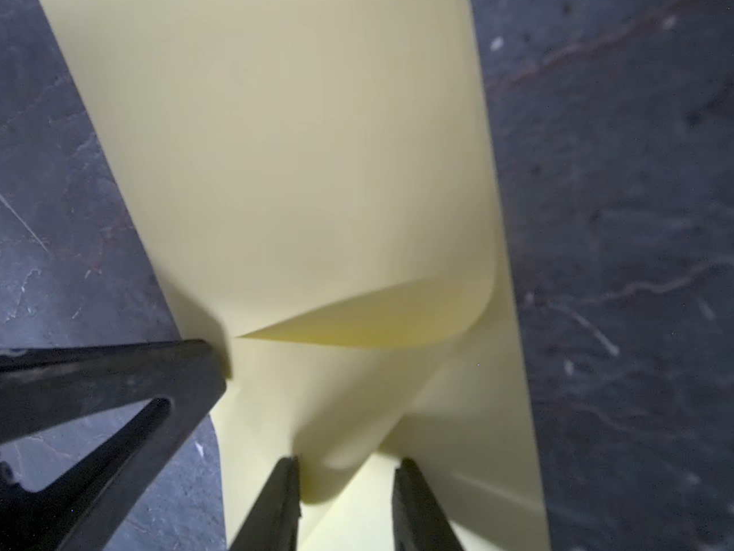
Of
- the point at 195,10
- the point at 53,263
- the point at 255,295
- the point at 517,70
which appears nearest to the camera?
the point at 517,70

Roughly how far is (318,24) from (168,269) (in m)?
0.079

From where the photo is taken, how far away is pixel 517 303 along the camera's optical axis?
7.2 centimetres

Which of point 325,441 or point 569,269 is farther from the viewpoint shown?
point 325,441

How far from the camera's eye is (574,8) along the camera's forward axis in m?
0.055

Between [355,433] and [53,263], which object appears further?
[53,263]

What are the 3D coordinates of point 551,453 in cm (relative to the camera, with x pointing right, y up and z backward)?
(3.6, -3.3, -7.9)

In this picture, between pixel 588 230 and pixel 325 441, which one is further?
pixel 325 441

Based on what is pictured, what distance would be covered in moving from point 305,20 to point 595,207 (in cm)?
6.0

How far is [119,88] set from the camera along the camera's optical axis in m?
0.098

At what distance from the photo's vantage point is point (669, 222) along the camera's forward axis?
0.059 metres

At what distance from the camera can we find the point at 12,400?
77mm

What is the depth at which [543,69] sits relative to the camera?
0.059 metres

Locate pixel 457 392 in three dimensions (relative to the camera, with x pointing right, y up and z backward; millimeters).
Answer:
(19, -23, -83)

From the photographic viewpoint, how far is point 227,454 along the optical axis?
5.06 inches

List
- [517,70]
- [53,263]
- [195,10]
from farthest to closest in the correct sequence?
[53,263], [195,10], [517,70]

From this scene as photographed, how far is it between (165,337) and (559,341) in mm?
116

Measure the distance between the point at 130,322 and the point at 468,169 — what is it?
0.125 m

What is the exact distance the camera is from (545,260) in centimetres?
6.8

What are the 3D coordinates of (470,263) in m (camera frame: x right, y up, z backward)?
(0.019, 0.002, -0.073)

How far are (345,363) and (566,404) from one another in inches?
1.82

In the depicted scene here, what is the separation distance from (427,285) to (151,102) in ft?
0.269

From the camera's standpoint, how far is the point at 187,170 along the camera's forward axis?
0.318ft
